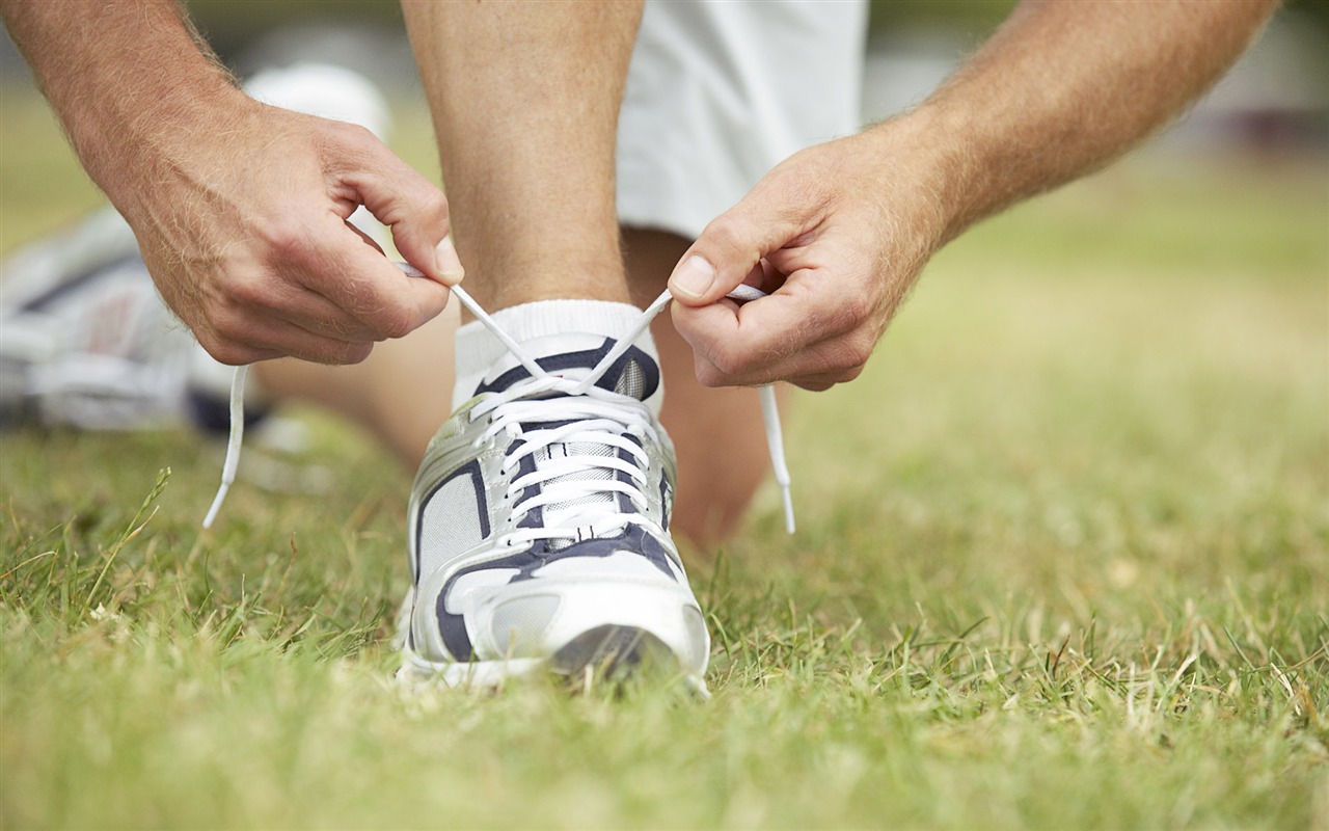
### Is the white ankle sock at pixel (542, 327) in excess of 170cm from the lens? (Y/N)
N

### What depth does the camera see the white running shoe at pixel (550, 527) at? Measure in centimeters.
I'd estimate 76.5cm.

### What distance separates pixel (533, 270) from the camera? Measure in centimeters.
About 82.3cm from the camera.

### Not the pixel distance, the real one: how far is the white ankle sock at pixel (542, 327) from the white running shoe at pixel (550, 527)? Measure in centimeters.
I'd say 9.2cm.

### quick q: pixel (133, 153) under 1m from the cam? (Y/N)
Y

